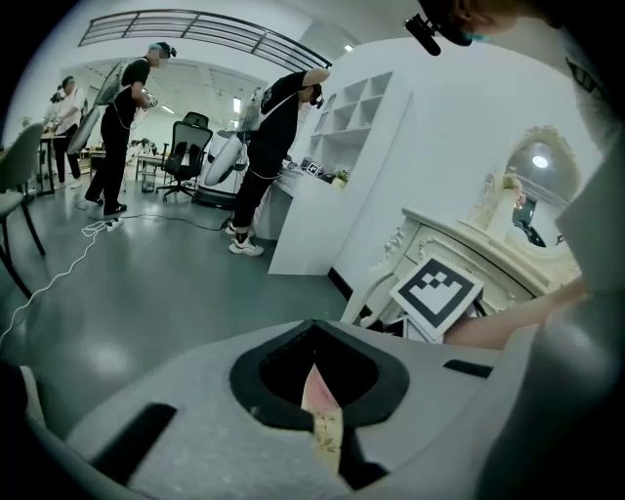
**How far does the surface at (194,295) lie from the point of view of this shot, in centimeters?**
64.9

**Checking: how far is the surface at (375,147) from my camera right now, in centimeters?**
90.9

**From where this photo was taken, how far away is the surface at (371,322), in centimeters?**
86.1

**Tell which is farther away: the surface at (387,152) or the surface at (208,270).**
surface at (387,152)

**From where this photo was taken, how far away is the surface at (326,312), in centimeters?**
94.7

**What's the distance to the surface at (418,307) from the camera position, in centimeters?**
10.2

